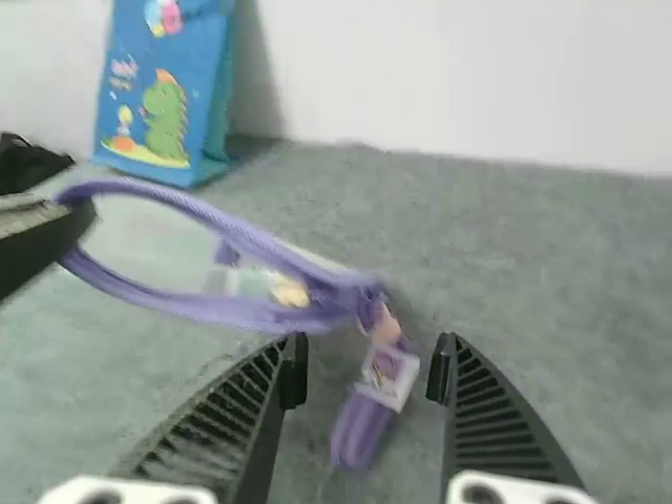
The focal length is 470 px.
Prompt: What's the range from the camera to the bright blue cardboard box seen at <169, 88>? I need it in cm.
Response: Close to 55.9 centimeters.

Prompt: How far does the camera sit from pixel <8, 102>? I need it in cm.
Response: The camera is 101.0 centimeters from pixel <8, 102>.

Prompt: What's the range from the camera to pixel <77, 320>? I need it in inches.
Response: 15.6 inches from the camera.

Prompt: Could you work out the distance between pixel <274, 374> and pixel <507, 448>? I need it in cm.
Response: Around 5.3 centimeters.

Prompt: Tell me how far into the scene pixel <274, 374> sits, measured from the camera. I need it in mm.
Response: Pixel <274, 374> sits about 112 millimeters away.

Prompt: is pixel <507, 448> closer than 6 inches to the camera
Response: yes

